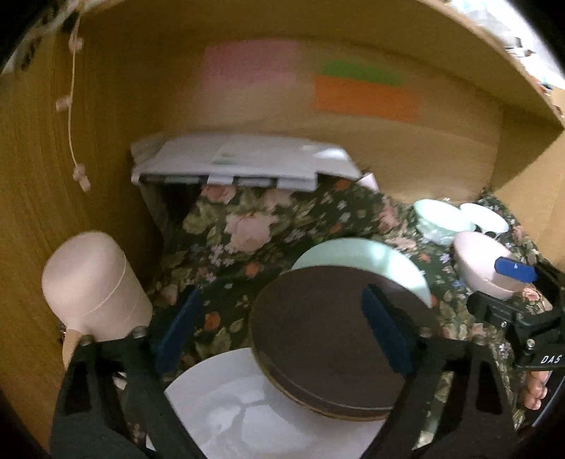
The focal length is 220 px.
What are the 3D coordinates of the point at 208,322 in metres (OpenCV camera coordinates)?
(-0.083, 0.106, 0.215)

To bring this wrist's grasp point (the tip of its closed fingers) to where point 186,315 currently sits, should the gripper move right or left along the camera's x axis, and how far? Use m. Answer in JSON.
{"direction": "left", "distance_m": 0.045}

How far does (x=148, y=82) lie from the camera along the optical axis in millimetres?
230

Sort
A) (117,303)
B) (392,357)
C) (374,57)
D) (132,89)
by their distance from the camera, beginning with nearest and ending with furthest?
(392,357) < (117,303) < (132,89) < (374,57)

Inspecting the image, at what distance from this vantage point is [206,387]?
0.140 metres

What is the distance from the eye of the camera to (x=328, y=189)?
262 millimetres

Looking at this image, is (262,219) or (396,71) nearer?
(262,219)

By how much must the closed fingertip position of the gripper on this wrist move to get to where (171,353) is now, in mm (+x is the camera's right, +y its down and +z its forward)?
(-44, 15, -63)

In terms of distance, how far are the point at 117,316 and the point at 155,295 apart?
7.8cm

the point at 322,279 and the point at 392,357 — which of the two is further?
the point at 322,279

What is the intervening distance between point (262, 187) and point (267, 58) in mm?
223

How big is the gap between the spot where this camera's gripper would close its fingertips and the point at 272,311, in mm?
82

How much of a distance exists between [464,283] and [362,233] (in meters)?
0.191

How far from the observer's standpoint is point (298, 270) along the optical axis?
0.818 feet

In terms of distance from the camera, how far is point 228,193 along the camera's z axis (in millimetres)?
232

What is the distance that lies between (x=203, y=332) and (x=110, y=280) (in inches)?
5.04

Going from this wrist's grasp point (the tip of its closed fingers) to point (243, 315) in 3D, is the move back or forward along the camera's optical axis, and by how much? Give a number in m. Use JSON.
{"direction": "forward", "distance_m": 0.090}

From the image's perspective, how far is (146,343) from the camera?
0.201ft

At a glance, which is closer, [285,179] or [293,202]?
[285,179]

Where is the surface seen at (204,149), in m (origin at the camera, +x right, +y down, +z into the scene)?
(-0.095, -0.095, 0.238)

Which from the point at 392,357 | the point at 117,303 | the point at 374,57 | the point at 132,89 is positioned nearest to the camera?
the point at 392,357

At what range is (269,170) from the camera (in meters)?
0.207

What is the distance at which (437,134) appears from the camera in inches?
13.19

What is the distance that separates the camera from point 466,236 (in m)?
0.273

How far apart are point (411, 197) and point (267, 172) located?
36.4 centimetres

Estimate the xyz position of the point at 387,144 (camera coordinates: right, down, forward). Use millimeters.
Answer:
(197, -156, 351)

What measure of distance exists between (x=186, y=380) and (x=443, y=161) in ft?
1.859
